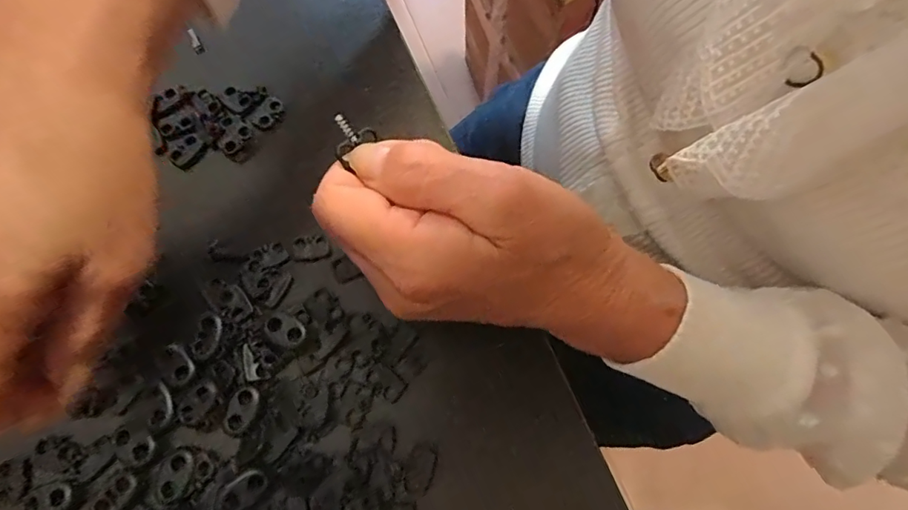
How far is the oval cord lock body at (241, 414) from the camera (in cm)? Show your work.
Opposite edges: (251, 386), (232, 435)
True size ≈ 2.2 cm
Size in the image = √((251 - 232)² + (435 - 386)²) = 53 px
Focal length ≈ 500 px
Distance = focal length · true size / size in the image = 500 · 2.2 / 53 = 20.8 cm
